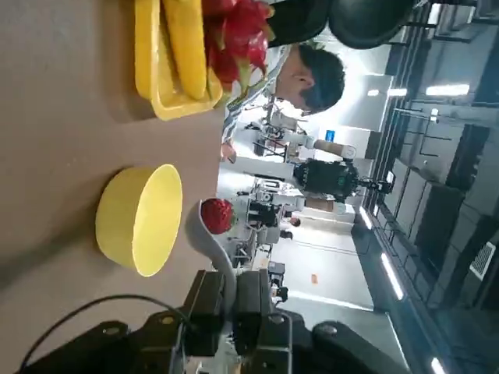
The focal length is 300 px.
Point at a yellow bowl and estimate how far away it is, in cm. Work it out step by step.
Position in the image: (123, 227)
Opposite edges: (128, 267), (148, 168)
Size in the image = sqrt((148 - 128)^2 + (267 - 168)^2) = 101 px
True size ≈ 9.6 cm
Depth = focal length * true size / size in the image = 300 * 9.6 / 101 = 28.5 cm
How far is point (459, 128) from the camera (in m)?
5.27
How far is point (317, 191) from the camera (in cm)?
224.1
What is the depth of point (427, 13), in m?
5.96
